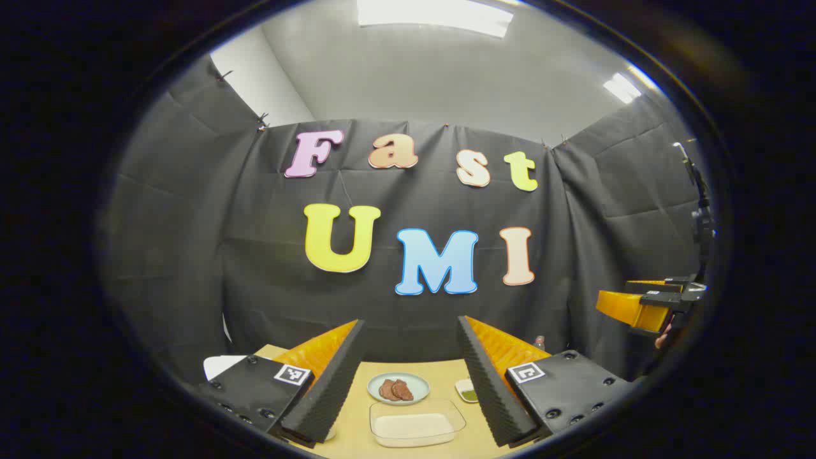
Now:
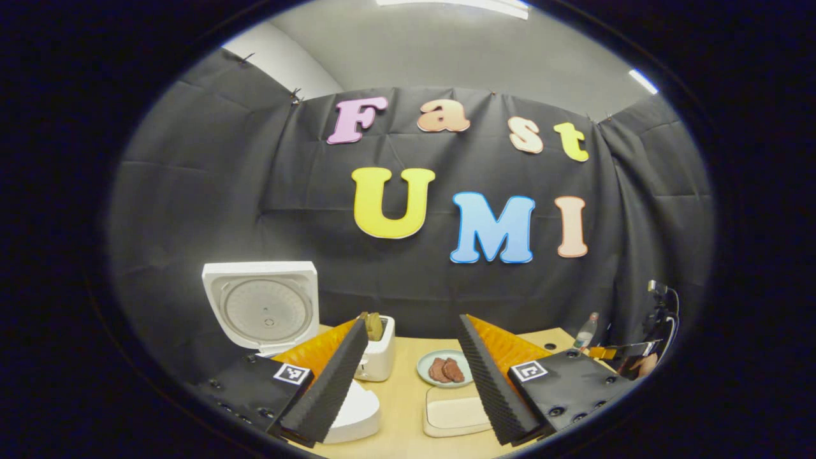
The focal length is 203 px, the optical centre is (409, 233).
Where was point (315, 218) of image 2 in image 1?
[271, 250]
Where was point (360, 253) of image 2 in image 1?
[313, 284]
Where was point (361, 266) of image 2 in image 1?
[312, 297]
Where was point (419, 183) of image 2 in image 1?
[365, 221]
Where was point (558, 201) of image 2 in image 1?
[503, 233]
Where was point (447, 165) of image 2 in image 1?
[394, 201]
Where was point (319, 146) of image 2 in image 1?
[277, 178]
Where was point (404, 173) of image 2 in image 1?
[352, 211]
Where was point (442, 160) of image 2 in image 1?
[389, 197]
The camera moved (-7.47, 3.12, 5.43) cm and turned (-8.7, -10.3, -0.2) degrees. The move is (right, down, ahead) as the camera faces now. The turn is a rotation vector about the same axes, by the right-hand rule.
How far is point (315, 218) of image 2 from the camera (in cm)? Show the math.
In image 1: (271, 250)
Lens distortion: too large to triangulate
Estimated depth ≈ 84.5 cm
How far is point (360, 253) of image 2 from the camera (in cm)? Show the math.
In image 1: (313, 284)
Lens distortion: too large to triangulate
Estimated depth ≈ 83.1 cm
